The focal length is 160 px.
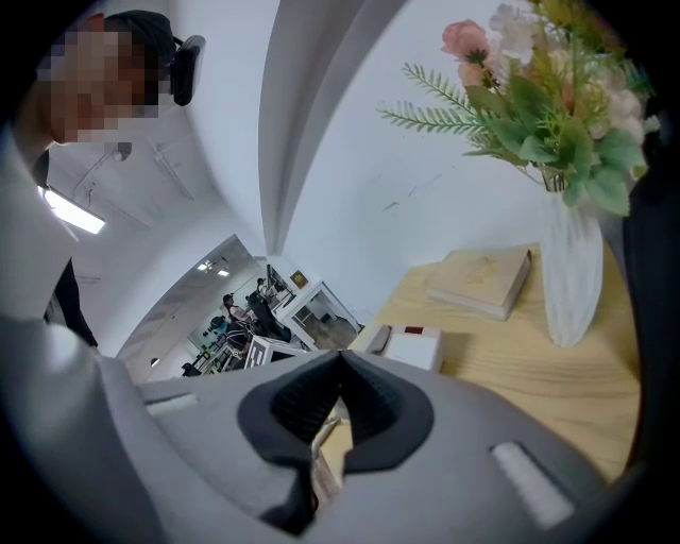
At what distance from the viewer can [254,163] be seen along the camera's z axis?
601 millimetres

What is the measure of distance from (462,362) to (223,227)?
10.595 ft

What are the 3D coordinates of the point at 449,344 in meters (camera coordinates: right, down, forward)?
(0.217, 0.145, 0.269)

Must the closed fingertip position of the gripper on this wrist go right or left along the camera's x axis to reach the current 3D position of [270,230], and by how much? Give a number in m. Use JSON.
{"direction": "left", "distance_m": 0.719}

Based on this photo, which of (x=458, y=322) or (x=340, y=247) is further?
(x=340, y=247)

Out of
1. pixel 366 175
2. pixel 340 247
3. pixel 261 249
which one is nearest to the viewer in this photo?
pixel 366 175

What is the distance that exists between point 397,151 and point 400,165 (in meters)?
0.039

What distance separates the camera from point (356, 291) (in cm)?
124.4

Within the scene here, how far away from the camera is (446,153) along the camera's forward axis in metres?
0.279

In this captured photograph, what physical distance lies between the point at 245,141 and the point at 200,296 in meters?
5.584

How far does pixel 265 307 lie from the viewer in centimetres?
222.7

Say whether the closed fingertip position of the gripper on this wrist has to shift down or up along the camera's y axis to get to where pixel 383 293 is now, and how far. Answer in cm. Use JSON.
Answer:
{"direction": "down", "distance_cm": 7.9}

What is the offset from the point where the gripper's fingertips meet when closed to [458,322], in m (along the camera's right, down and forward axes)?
(0.256, 0.054, 0.183)

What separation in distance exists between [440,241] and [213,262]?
574.7cm

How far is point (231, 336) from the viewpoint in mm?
1857

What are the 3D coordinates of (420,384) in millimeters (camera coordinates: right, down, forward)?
(39, 55, 65)

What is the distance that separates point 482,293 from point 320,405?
0.317 m

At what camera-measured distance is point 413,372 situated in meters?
0.077

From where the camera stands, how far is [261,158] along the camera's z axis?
570 millimetres

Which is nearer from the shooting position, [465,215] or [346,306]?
[465,215]

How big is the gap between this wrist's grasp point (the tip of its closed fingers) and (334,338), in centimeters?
224.3

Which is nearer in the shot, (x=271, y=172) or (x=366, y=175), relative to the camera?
(x=366, y=175)

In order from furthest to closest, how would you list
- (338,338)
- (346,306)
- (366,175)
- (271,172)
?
(338,338), (346,306), (271,172), (366,175)

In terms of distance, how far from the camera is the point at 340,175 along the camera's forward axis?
0.562m

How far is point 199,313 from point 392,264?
601.2 centimetres

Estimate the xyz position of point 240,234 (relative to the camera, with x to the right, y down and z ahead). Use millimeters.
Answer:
(-1737, -657, 2461)

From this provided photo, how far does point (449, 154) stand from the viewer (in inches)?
10.87
